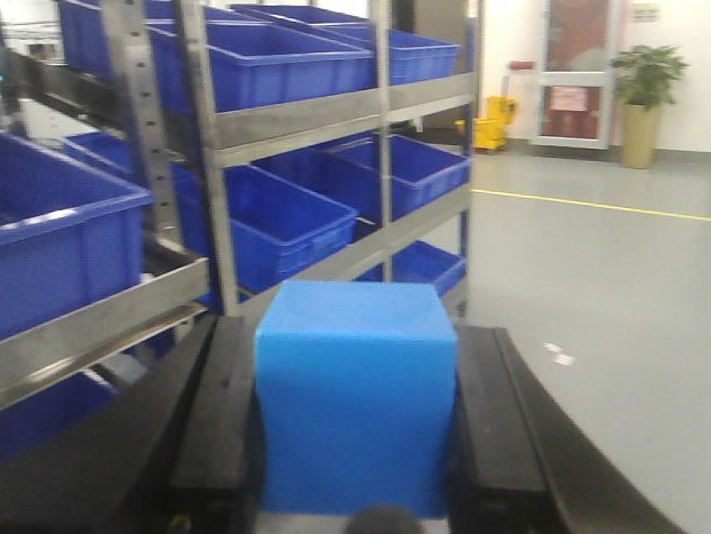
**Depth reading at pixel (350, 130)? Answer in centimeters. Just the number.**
144

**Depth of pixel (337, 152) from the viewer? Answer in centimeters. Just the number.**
196

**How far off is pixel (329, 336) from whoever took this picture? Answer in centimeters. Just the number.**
9

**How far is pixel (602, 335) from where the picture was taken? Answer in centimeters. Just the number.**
219

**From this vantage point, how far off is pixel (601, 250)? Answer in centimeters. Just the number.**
300

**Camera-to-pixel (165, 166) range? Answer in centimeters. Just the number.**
104

